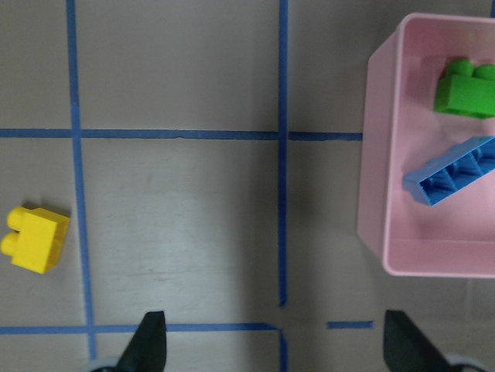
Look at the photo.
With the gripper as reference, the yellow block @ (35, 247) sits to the left.
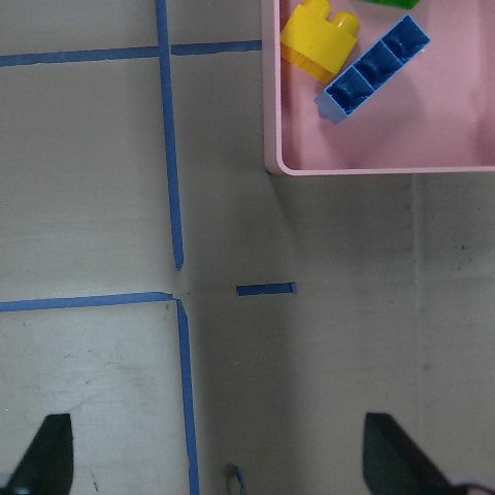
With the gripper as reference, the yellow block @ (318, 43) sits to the right.
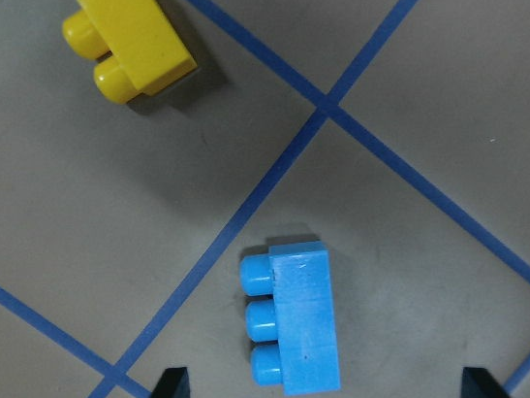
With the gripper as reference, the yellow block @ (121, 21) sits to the left.
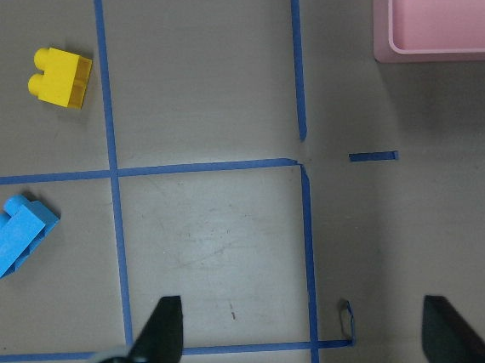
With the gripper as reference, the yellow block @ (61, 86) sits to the left.
